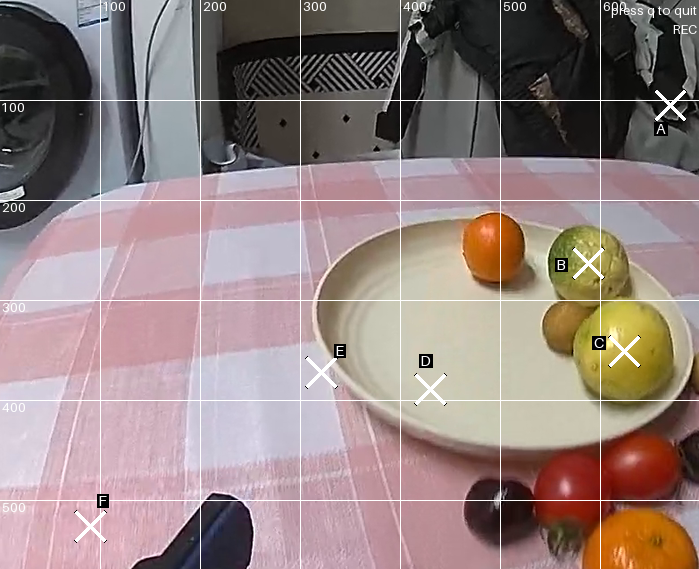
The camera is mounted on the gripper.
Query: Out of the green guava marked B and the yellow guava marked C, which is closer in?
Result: yellow guava
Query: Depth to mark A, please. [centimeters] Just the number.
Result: 94.5
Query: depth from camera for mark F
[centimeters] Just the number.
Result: 19.9
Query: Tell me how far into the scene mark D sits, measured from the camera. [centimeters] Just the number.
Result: 25.6
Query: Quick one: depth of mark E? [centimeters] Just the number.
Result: 27.5
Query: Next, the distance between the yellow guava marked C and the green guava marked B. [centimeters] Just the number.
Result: 7.8
